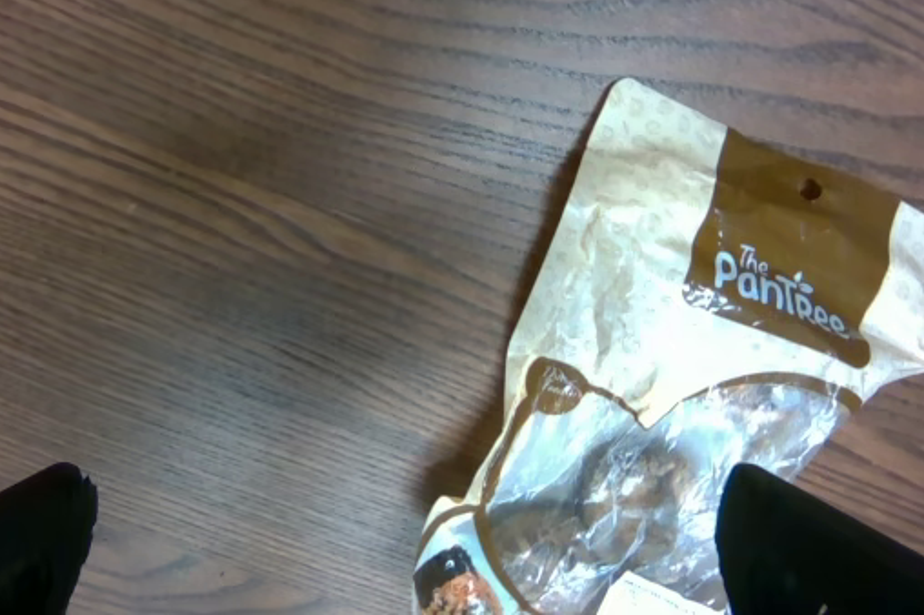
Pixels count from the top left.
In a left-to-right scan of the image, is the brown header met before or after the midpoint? After.
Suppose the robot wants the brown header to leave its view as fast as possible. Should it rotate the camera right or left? Left.
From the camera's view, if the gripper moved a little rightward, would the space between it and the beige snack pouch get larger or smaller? Smaller.
